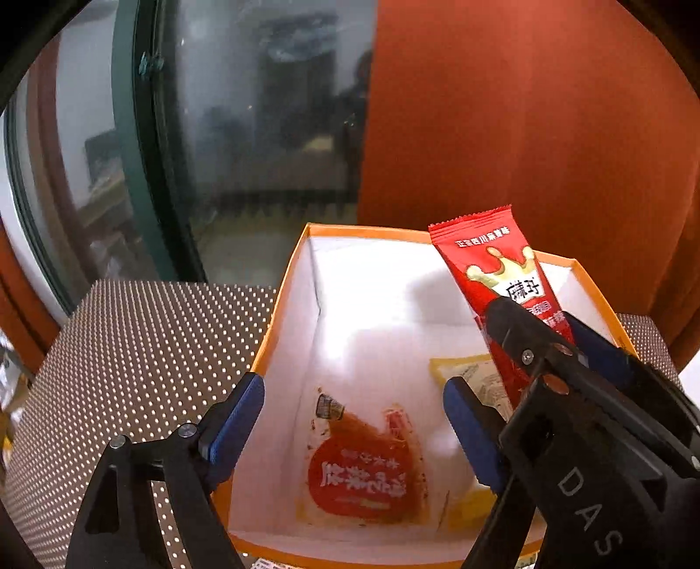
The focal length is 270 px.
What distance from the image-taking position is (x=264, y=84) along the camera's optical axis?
29.2 centimetres

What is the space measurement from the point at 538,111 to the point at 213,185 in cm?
49.6

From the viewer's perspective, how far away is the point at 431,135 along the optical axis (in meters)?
0.181

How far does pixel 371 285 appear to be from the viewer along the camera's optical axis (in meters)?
0.262

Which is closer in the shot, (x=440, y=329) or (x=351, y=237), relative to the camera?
(x=351, y=237)

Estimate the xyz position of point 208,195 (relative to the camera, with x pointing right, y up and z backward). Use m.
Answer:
(-0.271, 0.200, -0.428)

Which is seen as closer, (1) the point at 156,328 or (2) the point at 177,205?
(1) the point at 156,328

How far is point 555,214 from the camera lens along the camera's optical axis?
8.50 inches

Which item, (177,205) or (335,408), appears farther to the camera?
(177,205)

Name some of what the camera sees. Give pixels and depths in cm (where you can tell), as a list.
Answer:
- yellow packet (468, 377)
- red label (363, 468): 18.6 cm
- orange-red curtain (525, 110): 14.7 cm

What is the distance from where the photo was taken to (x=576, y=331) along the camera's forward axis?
10.1 centimetres

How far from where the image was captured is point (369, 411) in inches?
8.80

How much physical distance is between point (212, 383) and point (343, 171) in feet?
1.170

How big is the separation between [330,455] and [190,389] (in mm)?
147

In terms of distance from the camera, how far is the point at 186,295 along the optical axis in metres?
0.312

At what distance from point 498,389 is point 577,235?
0.203 metres

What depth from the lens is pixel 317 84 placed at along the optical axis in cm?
29.6

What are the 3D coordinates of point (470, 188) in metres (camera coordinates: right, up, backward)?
(0.106, 0.102, -0.212)
